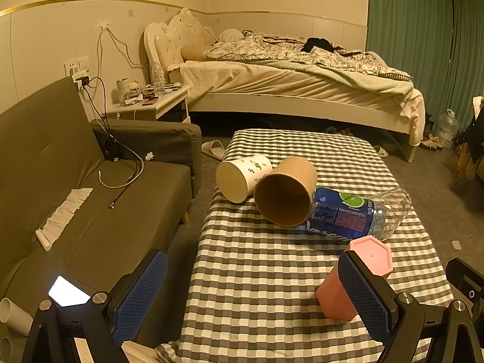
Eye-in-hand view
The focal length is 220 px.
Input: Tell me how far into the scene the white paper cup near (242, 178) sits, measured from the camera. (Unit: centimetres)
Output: About 33.1 centimetres
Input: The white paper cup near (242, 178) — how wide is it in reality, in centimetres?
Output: About 6.0 centimetres
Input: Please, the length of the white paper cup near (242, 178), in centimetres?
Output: About 9.0 centimetres
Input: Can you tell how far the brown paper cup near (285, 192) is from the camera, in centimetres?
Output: About 36.1 centimetres
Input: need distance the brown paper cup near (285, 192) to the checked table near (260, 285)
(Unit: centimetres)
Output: About 16.2 centimetres
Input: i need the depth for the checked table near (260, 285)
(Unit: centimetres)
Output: About 25.7 centimetres
